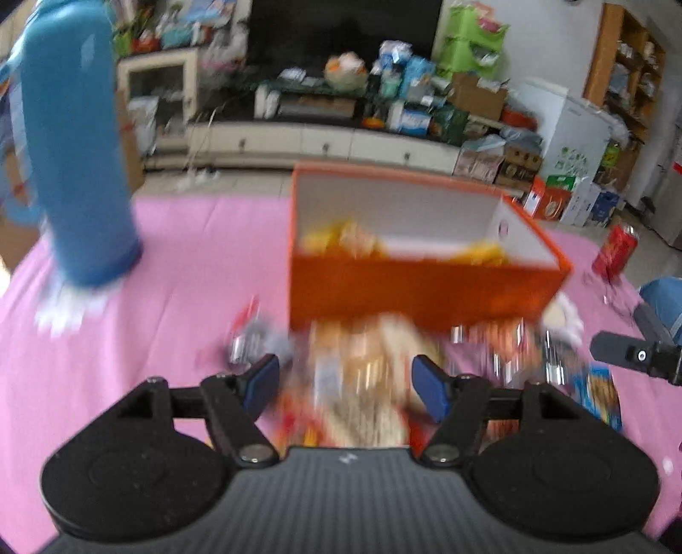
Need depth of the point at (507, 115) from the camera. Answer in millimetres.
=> Estimated at 1450 mm.
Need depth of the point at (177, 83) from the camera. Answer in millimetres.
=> Estimated at 1200 mm.
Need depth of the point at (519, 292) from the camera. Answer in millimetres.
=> Estimated at 284 mm.
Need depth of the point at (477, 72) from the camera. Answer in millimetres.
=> Estimated at 1440 mm.
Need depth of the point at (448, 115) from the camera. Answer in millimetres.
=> Estimated at 1318 mm.
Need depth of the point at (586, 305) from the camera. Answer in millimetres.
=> Estimated at 403 mm.
